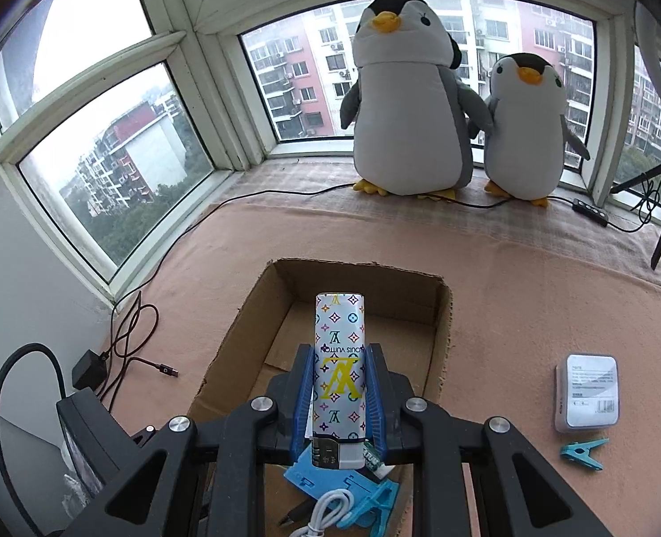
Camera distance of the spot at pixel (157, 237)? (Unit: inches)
Approx. 18.0 inches.
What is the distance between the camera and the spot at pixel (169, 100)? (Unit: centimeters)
Approx. 42.0 centimeters.
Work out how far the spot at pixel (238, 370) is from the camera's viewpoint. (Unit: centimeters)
Approx. 22.6 centimeters.
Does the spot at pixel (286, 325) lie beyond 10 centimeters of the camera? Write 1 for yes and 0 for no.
1
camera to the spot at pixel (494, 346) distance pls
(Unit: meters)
Approx. 0.212 meters.
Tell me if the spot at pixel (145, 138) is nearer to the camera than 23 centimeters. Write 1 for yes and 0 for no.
0
